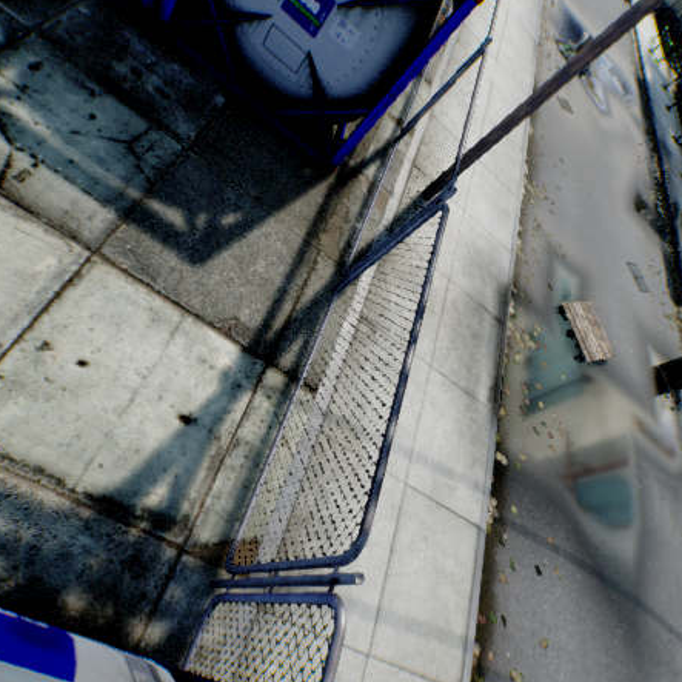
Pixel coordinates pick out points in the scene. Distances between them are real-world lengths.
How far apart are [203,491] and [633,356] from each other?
1104cm

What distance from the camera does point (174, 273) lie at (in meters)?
5.33

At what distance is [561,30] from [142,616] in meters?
23.1

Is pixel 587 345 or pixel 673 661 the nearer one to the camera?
pixel 673 661

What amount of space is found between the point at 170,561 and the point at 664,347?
13.6m

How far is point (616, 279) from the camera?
13.0 meters

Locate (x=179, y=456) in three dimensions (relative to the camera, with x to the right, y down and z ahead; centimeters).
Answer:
(-151, 108, 461)

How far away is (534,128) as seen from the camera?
13.7m

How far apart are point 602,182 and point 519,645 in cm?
1390

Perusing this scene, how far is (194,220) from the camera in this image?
574 centimetres

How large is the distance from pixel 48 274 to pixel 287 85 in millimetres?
4115

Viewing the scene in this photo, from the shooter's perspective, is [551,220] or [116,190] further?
[551,220]

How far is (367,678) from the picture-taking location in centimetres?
480

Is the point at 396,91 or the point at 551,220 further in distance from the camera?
the point at 551,220

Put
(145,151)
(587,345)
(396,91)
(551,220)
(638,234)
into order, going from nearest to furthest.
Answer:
1. (145,151)
2. (396,91)
3. (587,345)
4. (551,220)
5. (638,234)

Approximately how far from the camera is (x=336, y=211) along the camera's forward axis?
7226mm

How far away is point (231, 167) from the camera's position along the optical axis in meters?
6.39

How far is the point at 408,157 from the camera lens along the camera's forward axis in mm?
8930

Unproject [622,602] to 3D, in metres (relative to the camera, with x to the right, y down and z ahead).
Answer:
(4.62, 4.30, 7.91)

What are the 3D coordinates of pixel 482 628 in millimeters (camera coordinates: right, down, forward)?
(1782, 3629, 6087)

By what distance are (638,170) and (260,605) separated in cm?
1998

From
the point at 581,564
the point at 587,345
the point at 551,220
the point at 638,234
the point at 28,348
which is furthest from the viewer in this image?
the point at 638,234

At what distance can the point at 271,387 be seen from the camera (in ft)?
17.9
